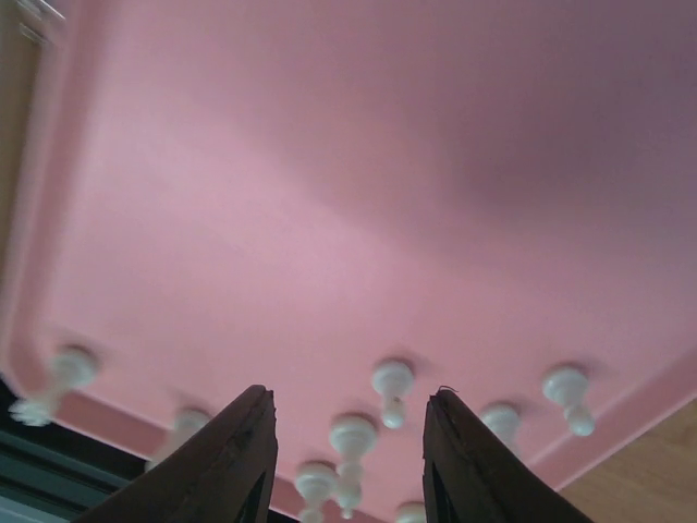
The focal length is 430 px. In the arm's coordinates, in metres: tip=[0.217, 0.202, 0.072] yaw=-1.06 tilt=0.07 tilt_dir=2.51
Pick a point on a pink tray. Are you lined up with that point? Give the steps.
Pink tray: pixel (279, 195)
Going straight down, the gripper lands at: (366, 283)
Gap right in the picture ≈ -0.028 m
Gap up in the picture ≈ 0.030 m
Picture right, in the arm's axes = (cos(yaw), sin(yaw)) = (cos(-1.06), sin(-1.06)) = (0.489, -0.872)
Picture up, in the arm's axes = (-sin(yaw), cos(yaw)) = (0.872, 0.489)
Move = gap right × picture right + gap up × picture up = -0.028 × (0.489, -0.872) + 0.030 × (0.872, 0.489) = (0.012, 0.039) m
Goal = tip + move = (0.217, 0.202) + (0.012, 0.039) = (0.229, 0.241) m
Length of the move = √(0.012² + 0.039²) = 0.041 m
Lined up (within 0.02 m)? 0.041 ≥ 0.02, so no
